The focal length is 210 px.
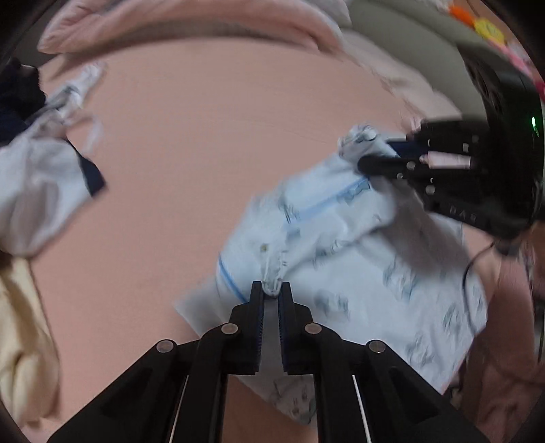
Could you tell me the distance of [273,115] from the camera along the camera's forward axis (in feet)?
0.636

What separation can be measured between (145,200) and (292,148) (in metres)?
0.130

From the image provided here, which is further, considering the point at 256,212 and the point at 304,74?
the point at 304,74

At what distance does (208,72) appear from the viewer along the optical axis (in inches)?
8.50

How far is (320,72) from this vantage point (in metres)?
0.301

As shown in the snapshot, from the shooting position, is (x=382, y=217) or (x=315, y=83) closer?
(x=382, y=217)

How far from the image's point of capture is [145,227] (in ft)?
0.386

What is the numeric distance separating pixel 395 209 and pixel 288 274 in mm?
122

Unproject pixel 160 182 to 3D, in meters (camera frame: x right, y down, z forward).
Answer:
(-0.078, -0.036, 0.133)

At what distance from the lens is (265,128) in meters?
0.182

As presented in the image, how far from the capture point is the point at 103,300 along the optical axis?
0.092m

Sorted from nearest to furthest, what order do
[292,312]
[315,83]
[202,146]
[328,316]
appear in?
[292,312] < [328,316] < [202,146] < [315,83]

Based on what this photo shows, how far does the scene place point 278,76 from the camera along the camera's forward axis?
246 mm

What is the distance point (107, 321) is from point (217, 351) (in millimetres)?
83

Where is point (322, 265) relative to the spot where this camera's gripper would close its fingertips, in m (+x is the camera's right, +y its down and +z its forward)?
(0.034, -0.015, 0.000)

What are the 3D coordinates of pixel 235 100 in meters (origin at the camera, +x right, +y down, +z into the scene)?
(-0.037, -0.146, 0.194)

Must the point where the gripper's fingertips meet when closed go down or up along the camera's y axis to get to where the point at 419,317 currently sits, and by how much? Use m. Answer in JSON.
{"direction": "down", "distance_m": 0.034}

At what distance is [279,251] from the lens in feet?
0.403

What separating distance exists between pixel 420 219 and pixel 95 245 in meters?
0.285

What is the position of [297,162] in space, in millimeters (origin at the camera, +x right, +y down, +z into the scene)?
(23, -60, 170)

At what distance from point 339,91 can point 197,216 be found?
308mm

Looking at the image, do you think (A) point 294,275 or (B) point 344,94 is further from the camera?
(B) point 344,94

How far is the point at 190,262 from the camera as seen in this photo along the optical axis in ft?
0.382

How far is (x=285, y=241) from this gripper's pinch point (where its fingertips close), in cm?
3.2

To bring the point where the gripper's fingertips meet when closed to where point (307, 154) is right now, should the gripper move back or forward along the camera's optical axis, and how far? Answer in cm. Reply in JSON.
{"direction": "forward", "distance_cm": 4.8}

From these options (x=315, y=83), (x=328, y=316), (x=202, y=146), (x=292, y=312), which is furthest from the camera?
(x=315, y=83)

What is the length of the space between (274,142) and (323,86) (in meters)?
0.200
